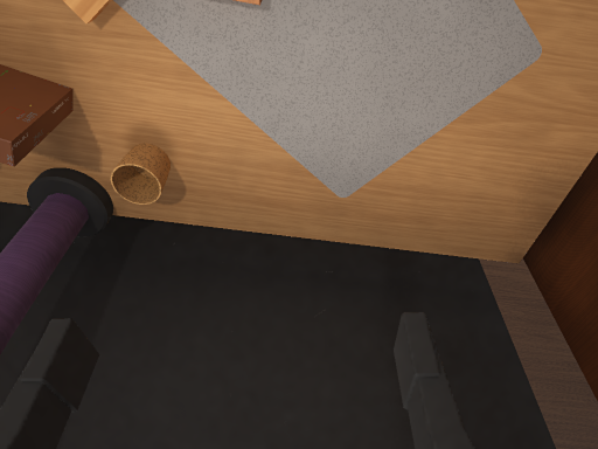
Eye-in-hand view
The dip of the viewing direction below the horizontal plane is 49°.
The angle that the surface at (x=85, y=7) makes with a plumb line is 90°.
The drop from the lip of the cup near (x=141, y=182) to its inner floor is 4.3 cm.
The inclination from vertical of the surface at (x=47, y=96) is 0°.
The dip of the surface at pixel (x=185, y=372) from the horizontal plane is 90°.
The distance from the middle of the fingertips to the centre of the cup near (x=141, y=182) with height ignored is 21.4 cm.
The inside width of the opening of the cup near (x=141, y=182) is 4.7 cm.
